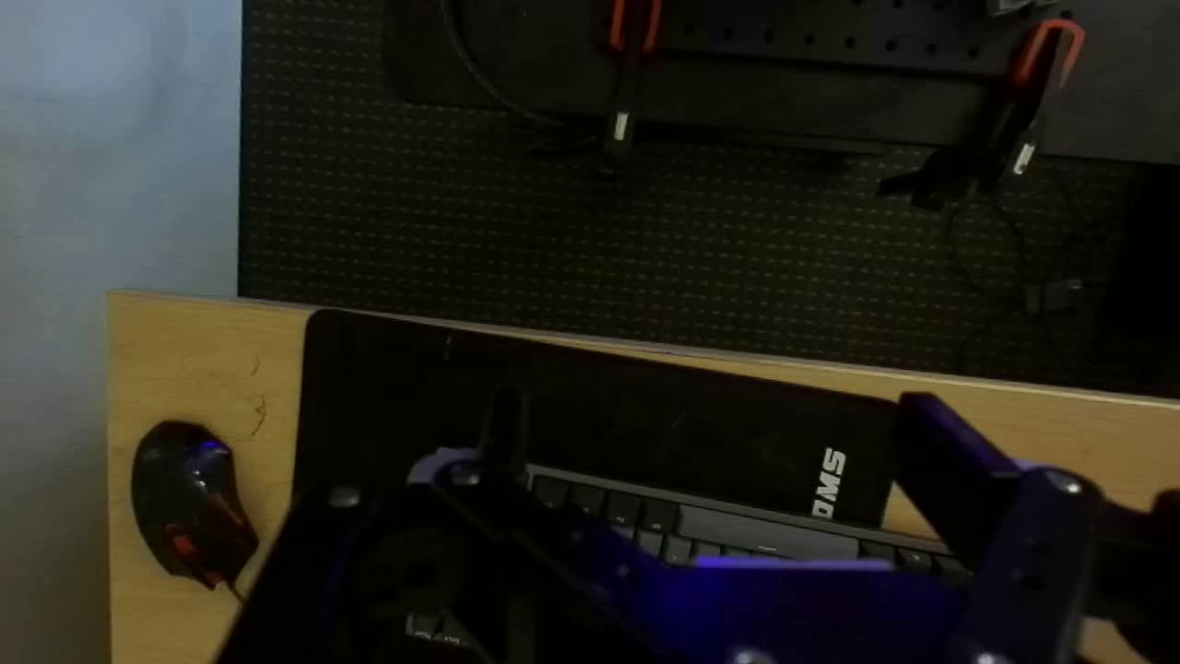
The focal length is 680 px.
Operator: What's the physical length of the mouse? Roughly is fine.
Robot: I'd guess 0.12 m.
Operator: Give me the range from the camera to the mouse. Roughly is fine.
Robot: Estimated at 0.44 m.
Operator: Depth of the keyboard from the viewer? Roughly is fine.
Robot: It's roughly 0.43 m from the lens.
